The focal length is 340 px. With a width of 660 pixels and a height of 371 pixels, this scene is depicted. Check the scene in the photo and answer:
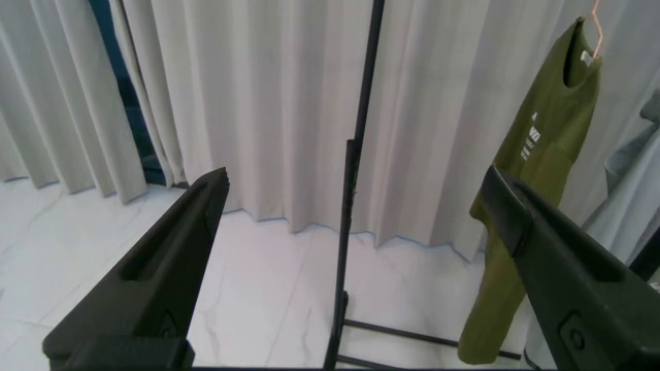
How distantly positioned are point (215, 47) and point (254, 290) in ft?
3.196

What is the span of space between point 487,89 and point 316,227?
96.1cm

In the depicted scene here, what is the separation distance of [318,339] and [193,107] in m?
1.101

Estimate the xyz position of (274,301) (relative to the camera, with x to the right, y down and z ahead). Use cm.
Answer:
(-20.3, 43.8, 127.6)

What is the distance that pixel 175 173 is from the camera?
1.740 metres

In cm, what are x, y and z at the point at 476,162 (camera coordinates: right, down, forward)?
(60.4, -10.0, 135.6)

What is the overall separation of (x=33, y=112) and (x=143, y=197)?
615mm

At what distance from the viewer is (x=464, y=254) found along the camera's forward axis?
153.2 cm

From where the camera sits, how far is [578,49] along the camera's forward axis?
59.7cm

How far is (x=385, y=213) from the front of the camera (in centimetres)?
152.3

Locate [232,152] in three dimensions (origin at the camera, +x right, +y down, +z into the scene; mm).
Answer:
(-447, -164, 1569)

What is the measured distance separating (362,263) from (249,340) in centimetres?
57.4

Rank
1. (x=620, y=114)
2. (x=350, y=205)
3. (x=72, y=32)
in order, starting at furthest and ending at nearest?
(x=72, y=32) > (x=620, y=114) > (x=350, y=205)

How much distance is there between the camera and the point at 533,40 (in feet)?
3.601

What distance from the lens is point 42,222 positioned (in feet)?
5.147

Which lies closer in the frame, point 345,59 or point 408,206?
point 345,59

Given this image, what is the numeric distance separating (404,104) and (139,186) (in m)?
1.403

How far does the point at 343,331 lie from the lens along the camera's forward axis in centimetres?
118.0

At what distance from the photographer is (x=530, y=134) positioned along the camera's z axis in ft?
2.268

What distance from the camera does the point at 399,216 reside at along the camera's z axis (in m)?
1.567

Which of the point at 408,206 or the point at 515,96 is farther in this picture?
the point at 408,206

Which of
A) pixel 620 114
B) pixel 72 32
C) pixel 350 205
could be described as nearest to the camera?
pixel 350 205

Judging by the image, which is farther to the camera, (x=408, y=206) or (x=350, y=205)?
(x=408, y=206)
